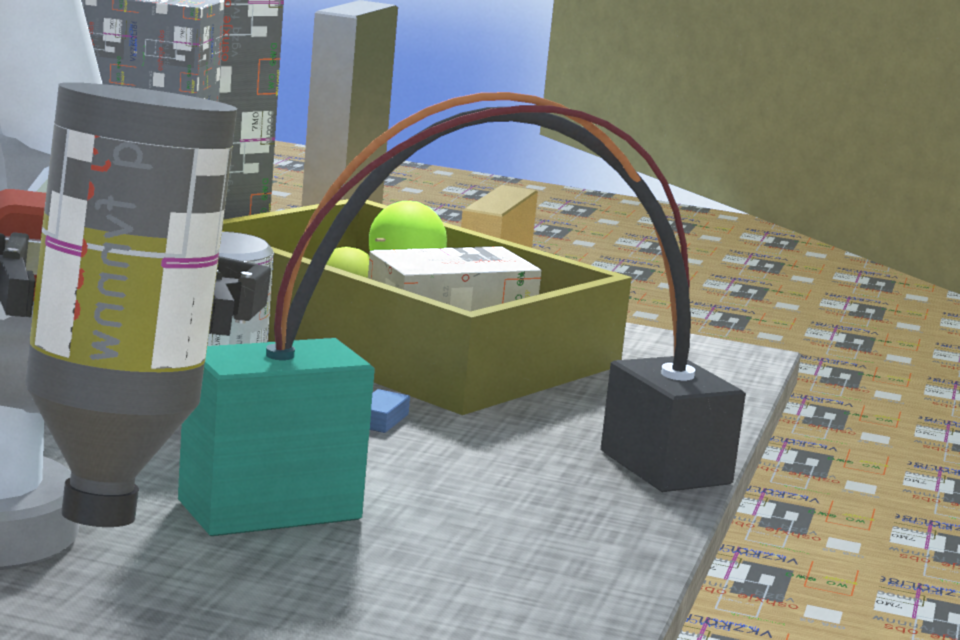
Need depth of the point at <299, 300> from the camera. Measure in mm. 1121 millimetres
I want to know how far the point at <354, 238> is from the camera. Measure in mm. 1649 millimetres
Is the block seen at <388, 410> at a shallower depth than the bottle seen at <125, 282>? no
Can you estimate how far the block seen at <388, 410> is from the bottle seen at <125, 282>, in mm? 599 millimetres
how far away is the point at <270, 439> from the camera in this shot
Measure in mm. 1096 millimetres
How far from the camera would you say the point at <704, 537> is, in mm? 1169 millimetres
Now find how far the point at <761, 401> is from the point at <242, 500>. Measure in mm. 501 millimetres
